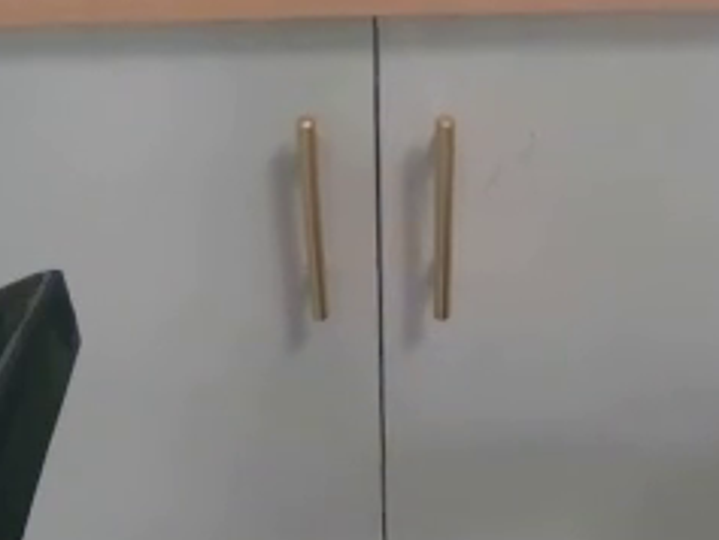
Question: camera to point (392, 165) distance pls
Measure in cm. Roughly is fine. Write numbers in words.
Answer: sixty-three centimetres

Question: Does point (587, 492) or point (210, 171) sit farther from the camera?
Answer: point (587, 492)

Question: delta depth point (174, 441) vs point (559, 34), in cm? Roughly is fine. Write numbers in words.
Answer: twenty centimetres

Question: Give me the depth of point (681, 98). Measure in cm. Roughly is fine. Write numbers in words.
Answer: sixty centimetres

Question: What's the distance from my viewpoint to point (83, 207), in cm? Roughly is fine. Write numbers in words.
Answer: sixty-four centimetres

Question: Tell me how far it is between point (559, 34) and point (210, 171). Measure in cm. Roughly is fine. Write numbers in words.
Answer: twenty-three centimetres

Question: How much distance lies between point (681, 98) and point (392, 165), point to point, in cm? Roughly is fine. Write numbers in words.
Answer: eighteen centimetres

